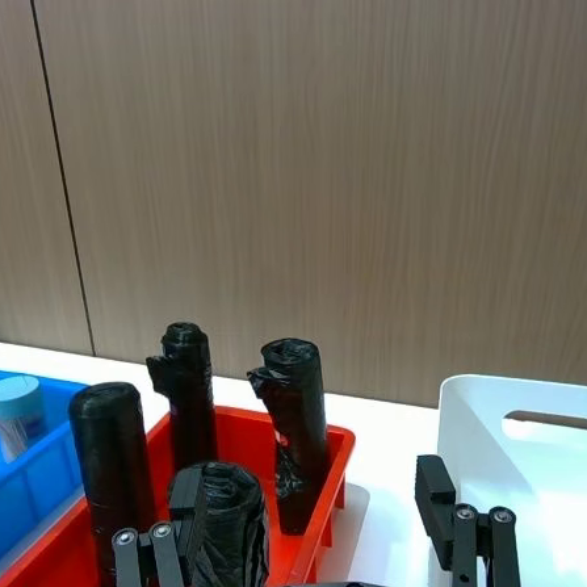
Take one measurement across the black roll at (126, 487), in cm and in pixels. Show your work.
Physical size ≈ 4.2 cm
Edges: (85, 493), (150, 484)
Apparent size = √((150 - 85)² + (493 - 484)²) = 66 px
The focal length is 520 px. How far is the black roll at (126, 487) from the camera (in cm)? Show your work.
Depth = focal length · physical size / apparent size = 520 · 4.2 / 66 = 33.1 cm
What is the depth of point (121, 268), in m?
0.70
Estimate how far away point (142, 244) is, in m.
0.67
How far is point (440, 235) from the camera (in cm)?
55.5
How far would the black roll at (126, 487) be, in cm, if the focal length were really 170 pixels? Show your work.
Depth = focal length · physical size / apparent size = 170 · 4.2 / 66 = 10.8 cm
